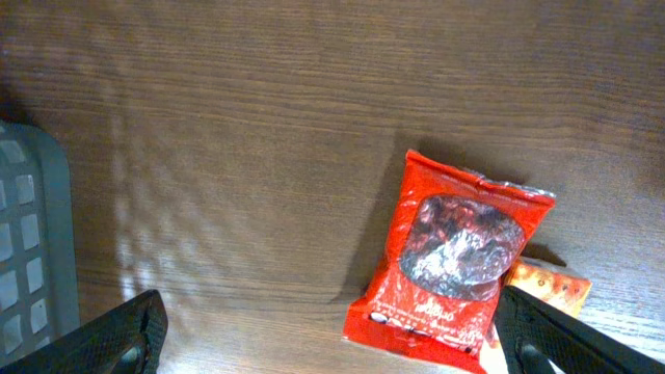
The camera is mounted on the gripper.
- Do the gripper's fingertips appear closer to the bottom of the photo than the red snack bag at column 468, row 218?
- yes
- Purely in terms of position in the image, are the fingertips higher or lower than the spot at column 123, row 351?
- higher
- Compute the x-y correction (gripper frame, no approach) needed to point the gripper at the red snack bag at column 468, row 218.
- 9.9 cm right / 5.7 cm down
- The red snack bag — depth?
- around 24.6 cm
